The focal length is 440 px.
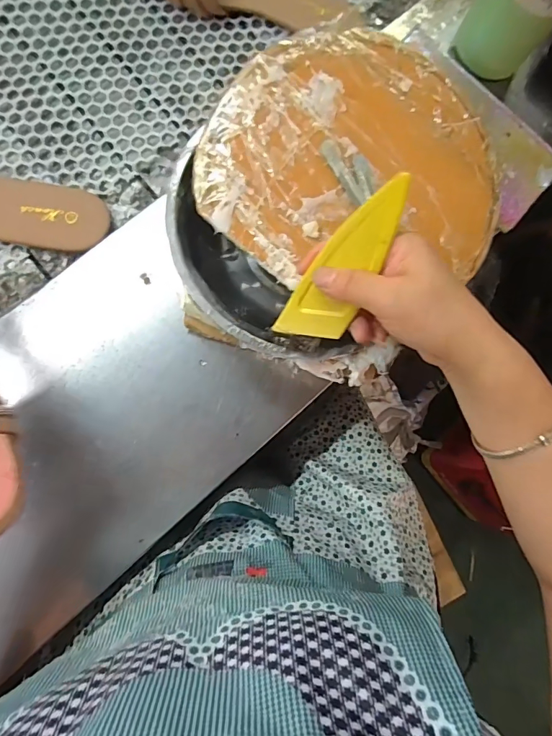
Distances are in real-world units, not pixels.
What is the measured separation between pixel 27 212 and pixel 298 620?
1.371 ft

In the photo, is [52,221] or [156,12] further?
[156,12]

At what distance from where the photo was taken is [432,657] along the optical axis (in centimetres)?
23.3

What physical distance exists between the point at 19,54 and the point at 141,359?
1.148 ft

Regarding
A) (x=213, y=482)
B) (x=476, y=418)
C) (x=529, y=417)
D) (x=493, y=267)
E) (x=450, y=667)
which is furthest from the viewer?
(x=493, y=267)

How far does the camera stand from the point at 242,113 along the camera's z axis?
35.4 centimetres

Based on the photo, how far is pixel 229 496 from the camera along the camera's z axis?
416 mm

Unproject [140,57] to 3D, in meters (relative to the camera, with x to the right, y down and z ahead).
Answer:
(-0.144, -0.329, 0.463)

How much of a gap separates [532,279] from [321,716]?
1.33m

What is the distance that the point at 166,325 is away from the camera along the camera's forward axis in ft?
1.34

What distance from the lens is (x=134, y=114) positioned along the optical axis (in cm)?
45.4

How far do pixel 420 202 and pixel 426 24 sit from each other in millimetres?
267

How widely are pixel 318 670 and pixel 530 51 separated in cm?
59.6

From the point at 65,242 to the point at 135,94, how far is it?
0.579 feet

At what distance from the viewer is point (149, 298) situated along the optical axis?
41.1cm

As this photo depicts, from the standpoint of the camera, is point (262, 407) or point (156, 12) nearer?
point (262, 407)

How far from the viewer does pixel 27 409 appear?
0.39 m

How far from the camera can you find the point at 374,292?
0.902 feet

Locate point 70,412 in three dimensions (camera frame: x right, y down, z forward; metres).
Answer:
(-0.181, 0.039, 0.386)

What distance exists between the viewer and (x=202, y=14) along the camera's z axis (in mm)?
475

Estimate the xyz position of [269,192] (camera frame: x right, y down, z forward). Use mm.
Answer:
(-6, -142, 354)

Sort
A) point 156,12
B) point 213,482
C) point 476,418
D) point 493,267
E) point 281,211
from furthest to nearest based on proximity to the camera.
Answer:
point 493,267 > point 156,12 > point 213,482 > point 281,211 > point 476,418

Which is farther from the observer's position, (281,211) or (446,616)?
(446,616)
